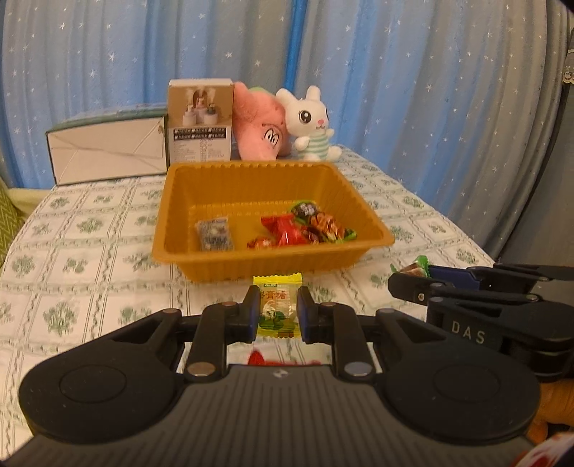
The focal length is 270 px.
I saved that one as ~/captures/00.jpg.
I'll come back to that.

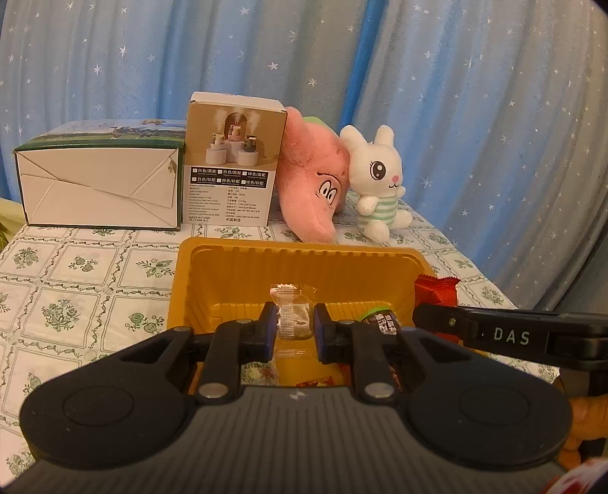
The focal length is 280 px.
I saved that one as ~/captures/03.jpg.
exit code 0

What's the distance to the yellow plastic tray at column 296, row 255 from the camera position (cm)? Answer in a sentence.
The camera is 28.5 cm from the yellow plastic tray at column 296, row 255.
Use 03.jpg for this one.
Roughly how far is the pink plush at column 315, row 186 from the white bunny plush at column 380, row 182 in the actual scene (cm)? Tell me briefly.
Somewhere around 10.2 cm.
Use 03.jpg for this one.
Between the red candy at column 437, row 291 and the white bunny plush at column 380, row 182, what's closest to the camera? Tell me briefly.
Should be the red candy.
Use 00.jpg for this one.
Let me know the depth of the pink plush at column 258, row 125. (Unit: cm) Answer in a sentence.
It's about 55.3 cm away.
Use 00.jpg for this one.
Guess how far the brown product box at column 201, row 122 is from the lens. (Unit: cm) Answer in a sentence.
The camera is 49.9 cm from the brown product box at column 201, row 122.
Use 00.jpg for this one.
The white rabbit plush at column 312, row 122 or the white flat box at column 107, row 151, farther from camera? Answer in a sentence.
That's the white rabbit plush.
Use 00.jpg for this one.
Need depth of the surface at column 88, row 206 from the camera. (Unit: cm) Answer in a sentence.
It's 39.1 cm away.
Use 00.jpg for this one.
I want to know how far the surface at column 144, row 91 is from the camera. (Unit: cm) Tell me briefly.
Estimated at 71.5 cm.
